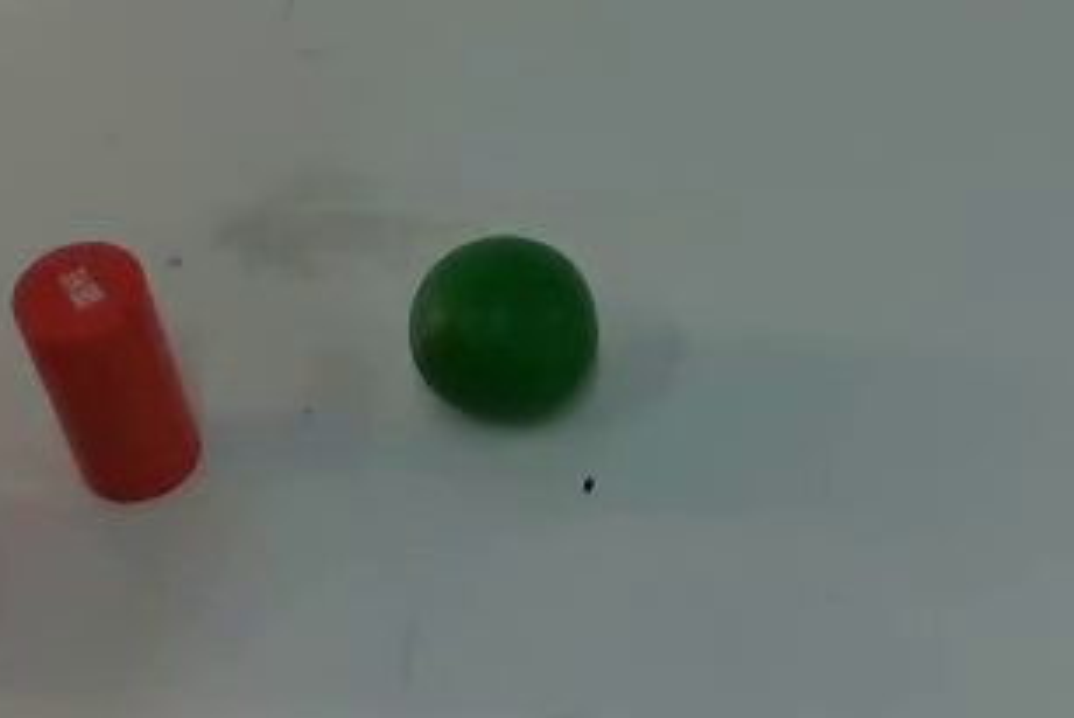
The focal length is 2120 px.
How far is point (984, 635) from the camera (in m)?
0.468
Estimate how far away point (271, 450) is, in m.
0.511
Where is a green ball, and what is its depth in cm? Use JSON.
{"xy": [502, 306], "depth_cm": 49.1}
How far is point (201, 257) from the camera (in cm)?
55.5
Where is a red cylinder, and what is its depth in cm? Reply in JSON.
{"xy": [89, 320], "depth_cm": 46.1}
